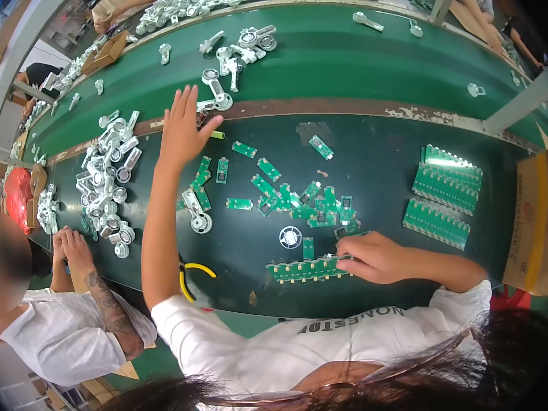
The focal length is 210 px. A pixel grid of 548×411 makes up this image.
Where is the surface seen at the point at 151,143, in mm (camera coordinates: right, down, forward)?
(-300, -154, 444)

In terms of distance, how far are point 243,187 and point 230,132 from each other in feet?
0.389

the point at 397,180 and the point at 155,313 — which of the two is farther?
the point at 397,180

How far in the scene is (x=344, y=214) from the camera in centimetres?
35.7

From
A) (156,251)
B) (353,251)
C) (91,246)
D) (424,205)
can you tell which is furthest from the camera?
(91,246)

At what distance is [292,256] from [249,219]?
10.4 cm

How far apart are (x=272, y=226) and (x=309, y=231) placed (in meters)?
0.068

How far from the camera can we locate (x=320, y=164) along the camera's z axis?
1.231 feet

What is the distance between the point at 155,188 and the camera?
0.301 meters

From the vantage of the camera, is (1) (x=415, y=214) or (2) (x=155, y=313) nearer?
(2) (x=155, y=313)

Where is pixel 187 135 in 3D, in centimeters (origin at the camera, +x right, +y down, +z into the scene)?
(-14.1, -11.7, 31.7)

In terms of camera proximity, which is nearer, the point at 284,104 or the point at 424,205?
the point at 424,205

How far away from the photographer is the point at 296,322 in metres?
0.358

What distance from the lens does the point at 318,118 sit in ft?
1.251

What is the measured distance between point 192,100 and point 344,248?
348 millimetres

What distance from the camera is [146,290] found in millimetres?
291

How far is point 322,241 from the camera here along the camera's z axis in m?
0.365

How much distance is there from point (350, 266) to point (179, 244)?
34.3 centimetres

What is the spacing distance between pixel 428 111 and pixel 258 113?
381mm

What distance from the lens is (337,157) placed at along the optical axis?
0.369 meters

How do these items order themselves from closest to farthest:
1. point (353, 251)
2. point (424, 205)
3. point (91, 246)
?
point (353, 251) < point (424, 205) < point (91, 246)

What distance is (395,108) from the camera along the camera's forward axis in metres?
0.355

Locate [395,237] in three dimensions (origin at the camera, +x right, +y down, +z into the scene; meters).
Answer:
(0.228, 0.060, 0.345)
